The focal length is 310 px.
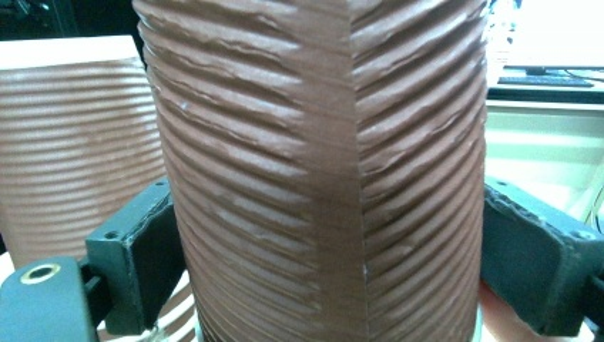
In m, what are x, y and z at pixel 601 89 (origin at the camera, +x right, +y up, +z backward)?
(0.907, 0.246, -0.931)

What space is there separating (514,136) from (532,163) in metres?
0.158

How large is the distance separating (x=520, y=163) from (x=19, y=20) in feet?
6.497

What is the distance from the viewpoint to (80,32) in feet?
3.580

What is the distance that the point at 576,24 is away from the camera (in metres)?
1.409

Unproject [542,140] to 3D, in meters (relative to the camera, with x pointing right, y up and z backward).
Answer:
(1.042, 0.131, -1.329)

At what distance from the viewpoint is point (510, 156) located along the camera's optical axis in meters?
1.384

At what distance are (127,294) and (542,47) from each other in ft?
6.308

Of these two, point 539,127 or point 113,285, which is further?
point 539,127

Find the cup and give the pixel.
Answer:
[321,171]

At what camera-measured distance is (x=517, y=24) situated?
143.3 cm

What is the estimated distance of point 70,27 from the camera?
41.94 inches

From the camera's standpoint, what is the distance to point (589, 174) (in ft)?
4.422

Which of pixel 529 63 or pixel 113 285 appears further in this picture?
pixel 529 63

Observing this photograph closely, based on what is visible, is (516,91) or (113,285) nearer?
(113,285)

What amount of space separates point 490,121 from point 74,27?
1.666m

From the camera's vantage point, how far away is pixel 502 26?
1440 millimetres

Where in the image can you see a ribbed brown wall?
[70, 143]

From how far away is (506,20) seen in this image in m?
1.429
